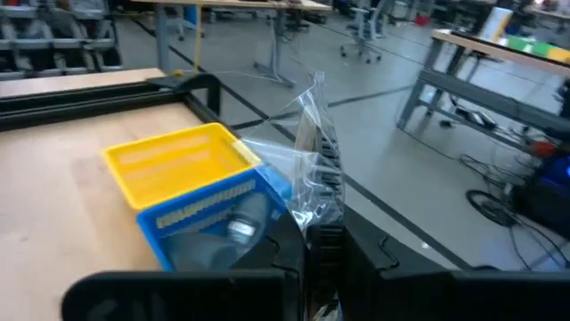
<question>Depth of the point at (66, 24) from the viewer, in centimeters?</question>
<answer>I'd say 163.7cm.</answer>
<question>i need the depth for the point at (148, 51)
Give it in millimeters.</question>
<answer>2937mm from the camera.</answer>
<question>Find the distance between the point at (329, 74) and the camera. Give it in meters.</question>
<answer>Around 3.503m.</answer>
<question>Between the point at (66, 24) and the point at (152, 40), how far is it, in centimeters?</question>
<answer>I get 170.4cm.</answer>
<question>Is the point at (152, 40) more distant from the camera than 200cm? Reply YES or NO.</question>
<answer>YES</answer>
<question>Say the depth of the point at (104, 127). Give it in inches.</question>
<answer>It's about 18.0in away.</answer>
